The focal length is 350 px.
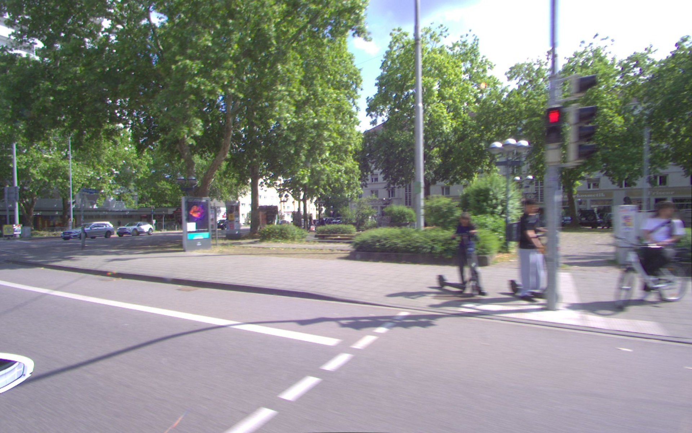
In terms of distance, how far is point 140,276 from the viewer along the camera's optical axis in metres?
10.2

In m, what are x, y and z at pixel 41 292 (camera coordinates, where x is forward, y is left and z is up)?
(8.33, 7.18, -1.57)

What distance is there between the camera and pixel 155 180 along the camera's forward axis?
66.8m

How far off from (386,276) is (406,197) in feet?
196

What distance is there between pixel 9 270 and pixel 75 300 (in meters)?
7.79

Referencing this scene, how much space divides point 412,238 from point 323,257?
11.3 ft

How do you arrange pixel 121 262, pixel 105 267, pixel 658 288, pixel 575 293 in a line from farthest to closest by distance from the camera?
1. pixel 121 262
2. pixel 105 267
3. pixel 575 293
4. pixel 658 288

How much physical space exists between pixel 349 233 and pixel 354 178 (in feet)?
22.6

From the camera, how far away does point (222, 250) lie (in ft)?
51.3

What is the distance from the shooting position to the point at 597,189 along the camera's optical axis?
5236cm

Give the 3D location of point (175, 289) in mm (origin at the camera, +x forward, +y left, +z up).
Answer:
(8641, 4178, -1553)

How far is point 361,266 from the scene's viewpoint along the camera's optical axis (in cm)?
1076

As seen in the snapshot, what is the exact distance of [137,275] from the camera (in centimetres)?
1033

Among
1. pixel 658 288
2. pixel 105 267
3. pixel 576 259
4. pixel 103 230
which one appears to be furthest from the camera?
pixel 103 230

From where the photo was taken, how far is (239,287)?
27.1 ft

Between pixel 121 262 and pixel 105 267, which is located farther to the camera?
pixel 121 262

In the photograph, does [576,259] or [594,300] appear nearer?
[594,300]

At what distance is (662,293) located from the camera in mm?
5962

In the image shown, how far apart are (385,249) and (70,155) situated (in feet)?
169

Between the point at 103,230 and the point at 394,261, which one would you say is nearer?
the point at 394,261

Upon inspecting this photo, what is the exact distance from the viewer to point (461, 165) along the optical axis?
39035mm

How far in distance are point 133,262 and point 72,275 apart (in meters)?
1.91

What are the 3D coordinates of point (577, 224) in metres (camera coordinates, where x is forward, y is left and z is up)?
(37.66, -24.54, -0.20)
